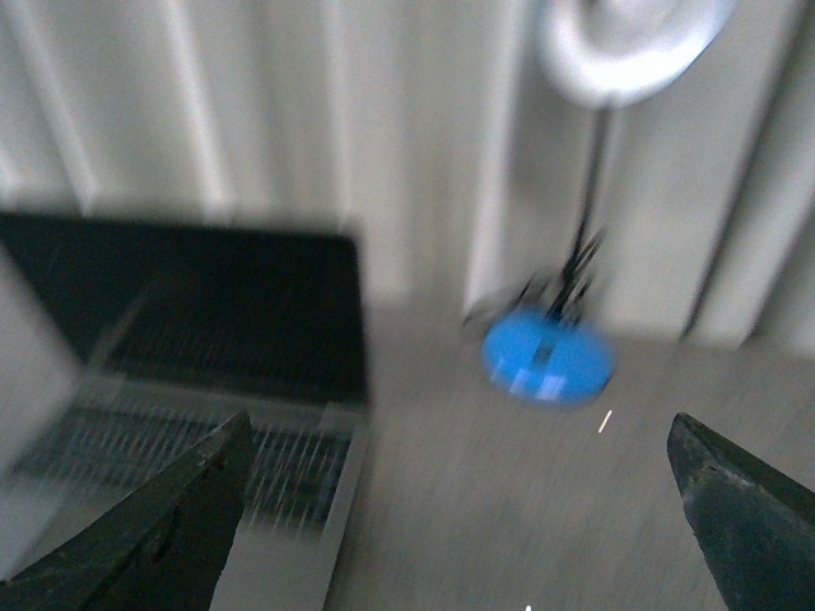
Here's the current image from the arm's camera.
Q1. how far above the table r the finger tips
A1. 0.288 m

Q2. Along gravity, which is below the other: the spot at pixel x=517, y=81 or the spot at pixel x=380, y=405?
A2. the spot at pixel x=380, y=405

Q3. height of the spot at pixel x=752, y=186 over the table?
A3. 0.182 m

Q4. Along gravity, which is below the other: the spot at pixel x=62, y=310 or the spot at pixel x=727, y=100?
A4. the spot at pixel x=62, y=310

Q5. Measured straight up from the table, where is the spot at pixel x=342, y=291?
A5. 0.157 m

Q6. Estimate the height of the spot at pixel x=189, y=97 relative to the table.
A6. 0.236 m

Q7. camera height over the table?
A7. 0.364 m

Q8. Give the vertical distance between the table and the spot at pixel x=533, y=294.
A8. 0.040 m

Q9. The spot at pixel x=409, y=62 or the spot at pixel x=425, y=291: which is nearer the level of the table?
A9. the spot at pixel x=425, y=291

